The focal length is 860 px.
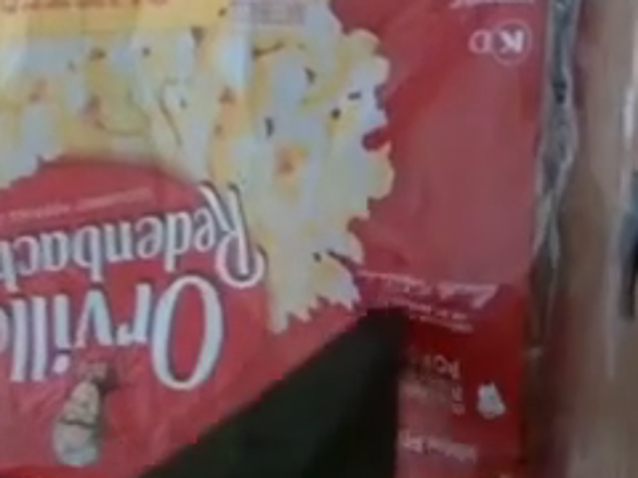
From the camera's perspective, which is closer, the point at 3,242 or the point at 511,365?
the point at 511,365

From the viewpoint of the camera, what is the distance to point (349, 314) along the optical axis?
10.7cm

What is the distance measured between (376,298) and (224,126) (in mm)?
31

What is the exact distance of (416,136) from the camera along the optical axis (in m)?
0.101

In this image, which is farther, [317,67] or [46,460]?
[46,460]

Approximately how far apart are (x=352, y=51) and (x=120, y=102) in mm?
38

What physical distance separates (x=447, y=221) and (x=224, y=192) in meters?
0.032

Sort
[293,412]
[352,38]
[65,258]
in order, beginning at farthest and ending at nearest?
[65,258], [352,38], [293,412]

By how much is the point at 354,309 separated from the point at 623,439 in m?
0.038

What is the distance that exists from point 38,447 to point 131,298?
0.092 ft

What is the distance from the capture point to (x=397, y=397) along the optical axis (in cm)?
9.8

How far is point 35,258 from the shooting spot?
13.5 centimetres

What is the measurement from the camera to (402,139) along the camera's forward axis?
0.334 feet

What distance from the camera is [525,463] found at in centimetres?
10.1

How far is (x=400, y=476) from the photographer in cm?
10.5

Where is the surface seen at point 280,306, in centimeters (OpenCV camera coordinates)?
(-0.4, 0.8, 11.2)

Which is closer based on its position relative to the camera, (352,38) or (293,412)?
(293,412)

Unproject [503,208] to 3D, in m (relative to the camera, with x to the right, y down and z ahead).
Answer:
(0.021, -0.003, 0.095)

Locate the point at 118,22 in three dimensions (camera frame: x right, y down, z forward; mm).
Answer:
(-28, -31, 125)

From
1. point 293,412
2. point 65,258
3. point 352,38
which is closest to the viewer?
point 293,412

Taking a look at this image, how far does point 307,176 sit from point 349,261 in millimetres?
12

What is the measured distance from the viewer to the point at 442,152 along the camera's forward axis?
99 mm

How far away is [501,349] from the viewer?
0.098 metres
